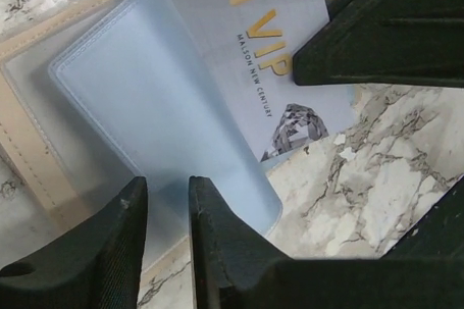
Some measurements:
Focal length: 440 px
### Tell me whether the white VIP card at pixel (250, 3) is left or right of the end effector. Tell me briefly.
Right, no doubt.

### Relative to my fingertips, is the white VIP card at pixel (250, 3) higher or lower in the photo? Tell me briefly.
The white VIP card at pixel (250, 3) is higher in the photo.

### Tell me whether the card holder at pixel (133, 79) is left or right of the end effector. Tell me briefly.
Left, no doubt.

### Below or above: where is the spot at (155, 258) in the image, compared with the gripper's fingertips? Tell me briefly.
The spot at (155, 258) appears below the gripper's fingertips in the image.

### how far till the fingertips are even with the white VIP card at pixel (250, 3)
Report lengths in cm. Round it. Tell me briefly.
I'd say 5 centimeters.

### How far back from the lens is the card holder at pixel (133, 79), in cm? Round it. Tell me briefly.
Around 15 centimeters.

